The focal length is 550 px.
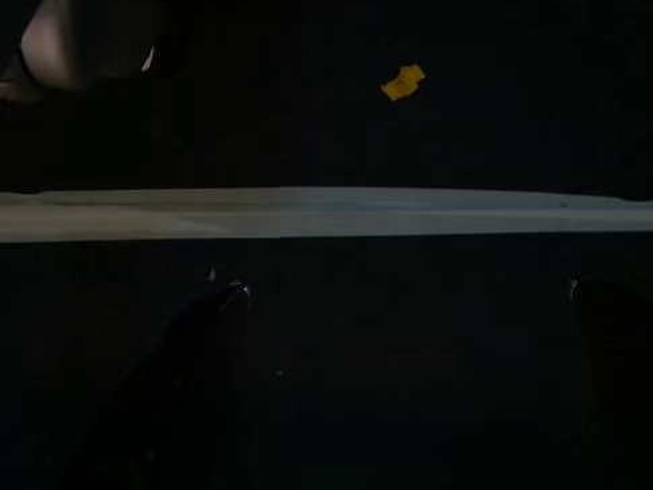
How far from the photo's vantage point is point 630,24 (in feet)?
1.727

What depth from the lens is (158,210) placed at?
0.580 meters

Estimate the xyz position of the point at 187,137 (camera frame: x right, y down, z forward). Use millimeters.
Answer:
(-136, -106, 546)

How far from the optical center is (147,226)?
58.2 cm

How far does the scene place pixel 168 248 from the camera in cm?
59.1

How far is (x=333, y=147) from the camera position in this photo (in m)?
0.566

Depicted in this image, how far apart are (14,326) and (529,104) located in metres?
0.596

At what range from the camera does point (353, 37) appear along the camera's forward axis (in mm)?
517

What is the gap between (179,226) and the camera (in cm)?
58.8

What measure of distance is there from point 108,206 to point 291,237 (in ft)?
0.615

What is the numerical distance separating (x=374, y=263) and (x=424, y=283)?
0.069 metres

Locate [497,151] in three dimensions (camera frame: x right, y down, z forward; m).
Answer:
(0.184, -0.101, 0.573)

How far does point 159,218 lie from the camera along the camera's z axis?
584mm

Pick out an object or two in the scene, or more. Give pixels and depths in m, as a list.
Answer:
- yellow scrap (404, 82): 0.534 m

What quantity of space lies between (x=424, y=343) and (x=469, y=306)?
0.234 feet
